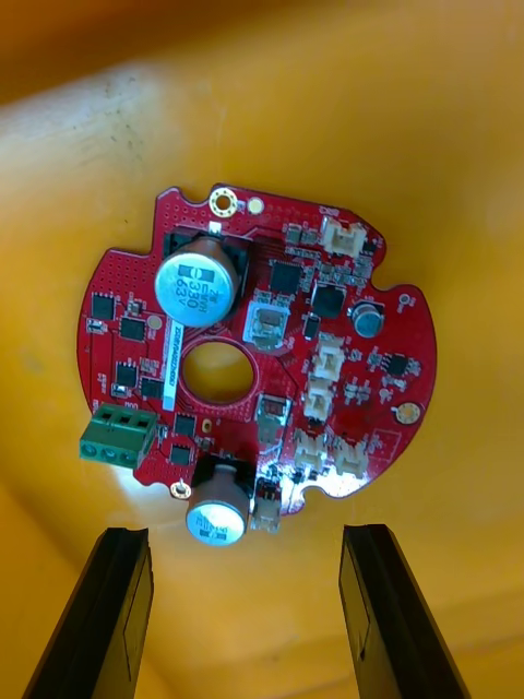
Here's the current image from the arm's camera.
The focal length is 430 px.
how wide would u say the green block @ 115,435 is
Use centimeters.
Looks like 1.7cm.

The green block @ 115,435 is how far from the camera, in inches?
4.2in from the camera.

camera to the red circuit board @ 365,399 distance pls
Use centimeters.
About 10.8cm.

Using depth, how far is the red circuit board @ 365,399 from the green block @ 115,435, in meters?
roughly 0.064m

